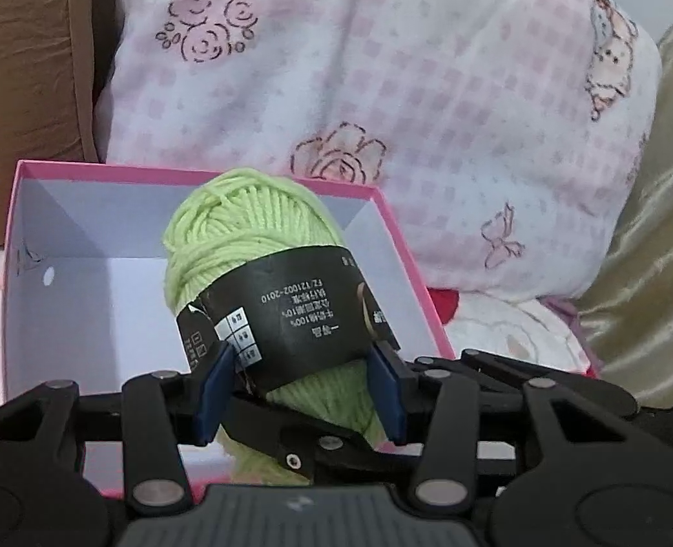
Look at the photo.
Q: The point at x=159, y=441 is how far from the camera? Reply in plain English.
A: The depth is 7.1 centimeters.
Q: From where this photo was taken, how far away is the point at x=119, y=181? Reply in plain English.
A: I'd say 27.0 centimeters.
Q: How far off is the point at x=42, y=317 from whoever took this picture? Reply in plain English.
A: The point at x=42, y=317 sits about 28.2 centimeters away.
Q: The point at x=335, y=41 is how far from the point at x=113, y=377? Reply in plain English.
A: Around 26.9 centimeters, point to point.
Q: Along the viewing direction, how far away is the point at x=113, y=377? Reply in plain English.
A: Roughly 28.8 centimeters.
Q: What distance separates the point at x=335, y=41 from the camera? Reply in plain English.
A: Roughly 30.2 centimeters from the viewpoint.
